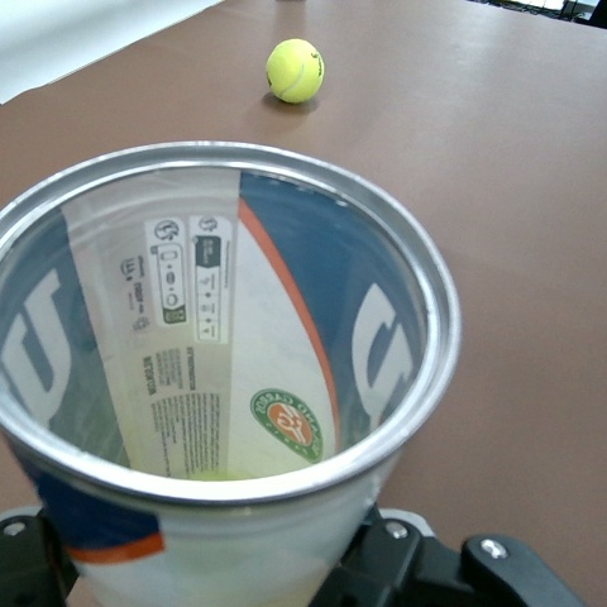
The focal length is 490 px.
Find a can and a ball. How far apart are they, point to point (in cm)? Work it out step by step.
Can: at (206, 380), depth ≈ 18.5 cm
Ball: at (296, 70), depth ≈ 54.6 cm
Difference across the image ≈ 30.2 cm
Depth difference = 54.6 - 18.5 = 36.1 cm
Straight-line distance = √(difference across the image² + depth difference²) = √(30.2² + 36.1²) = 47.1 cm
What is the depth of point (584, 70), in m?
0.68
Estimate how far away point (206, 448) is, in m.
0.21
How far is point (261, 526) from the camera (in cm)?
8.0
